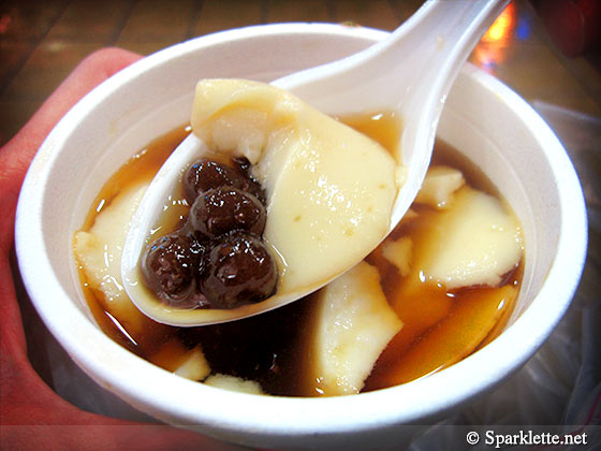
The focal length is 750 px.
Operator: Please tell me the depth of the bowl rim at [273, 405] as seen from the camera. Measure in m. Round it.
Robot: 0.15m, roughly.
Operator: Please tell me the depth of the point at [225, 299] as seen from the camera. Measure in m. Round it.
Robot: 0.17m, roughly.
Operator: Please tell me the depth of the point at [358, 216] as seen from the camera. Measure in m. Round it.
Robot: 0.19m, roughly.
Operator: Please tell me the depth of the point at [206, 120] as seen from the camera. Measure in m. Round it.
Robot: 0.19m, roughly.
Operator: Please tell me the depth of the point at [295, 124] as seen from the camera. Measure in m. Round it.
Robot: 0.19m, roughly.
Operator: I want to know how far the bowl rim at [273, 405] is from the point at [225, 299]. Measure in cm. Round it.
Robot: Roughly 3cm in a straight line.
